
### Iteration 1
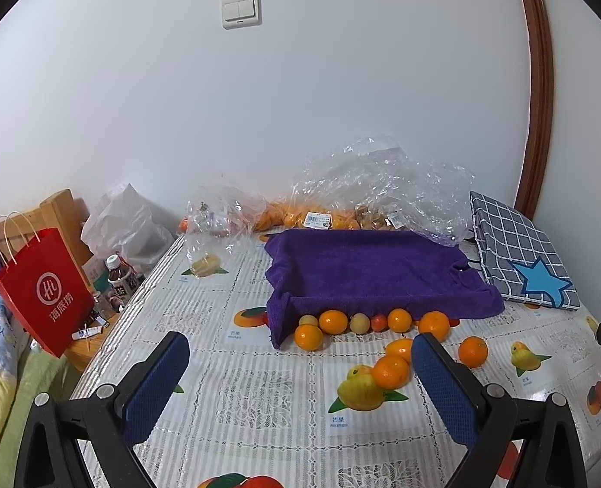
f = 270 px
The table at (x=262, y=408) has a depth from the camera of 23cm.
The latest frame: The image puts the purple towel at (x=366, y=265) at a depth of 46cm.

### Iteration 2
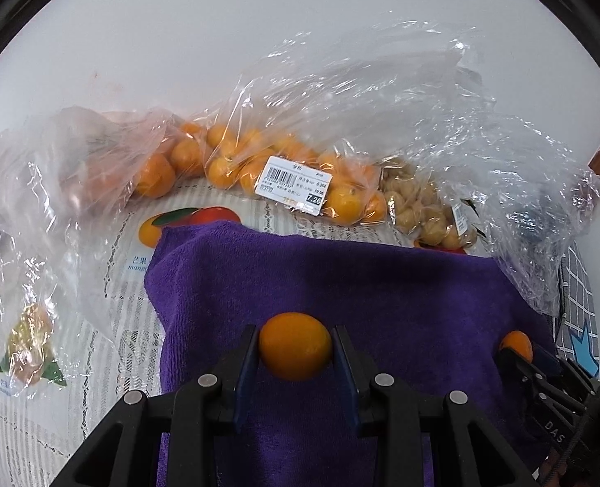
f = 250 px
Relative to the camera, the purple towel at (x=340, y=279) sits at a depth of 17cm.

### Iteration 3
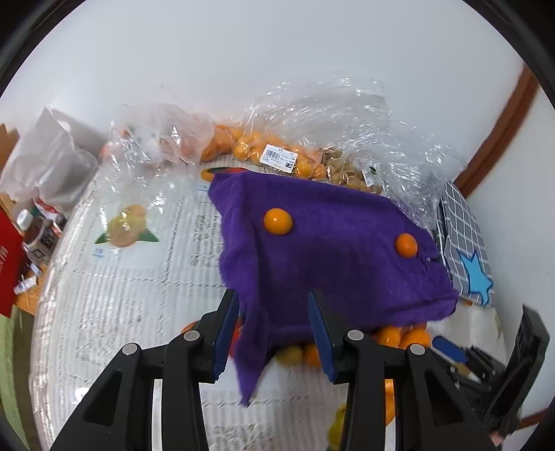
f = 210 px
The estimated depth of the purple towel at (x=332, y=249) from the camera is 28cm.
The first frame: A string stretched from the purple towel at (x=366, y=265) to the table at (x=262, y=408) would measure 30cm.
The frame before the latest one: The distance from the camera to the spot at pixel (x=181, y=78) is 20cm.
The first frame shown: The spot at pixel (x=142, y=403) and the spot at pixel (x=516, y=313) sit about 49cm from each other.
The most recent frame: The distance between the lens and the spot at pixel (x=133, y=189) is 23cm.
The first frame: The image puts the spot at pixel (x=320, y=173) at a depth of 62cm.
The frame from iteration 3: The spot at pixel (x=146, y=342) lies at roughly 16cm from the camera.
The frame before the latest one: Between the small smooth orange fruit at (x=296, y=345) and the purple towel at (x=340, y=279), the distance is 8cm.
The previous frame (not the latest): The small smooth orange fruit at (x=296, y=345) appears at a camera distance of 10cm.
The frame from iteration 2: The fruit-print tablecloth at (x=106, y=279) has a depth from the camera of 14cm.
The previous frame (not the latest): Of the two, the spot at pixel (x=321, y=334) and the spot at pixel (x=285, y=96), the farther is the spot at pixel (x=285, y=96).
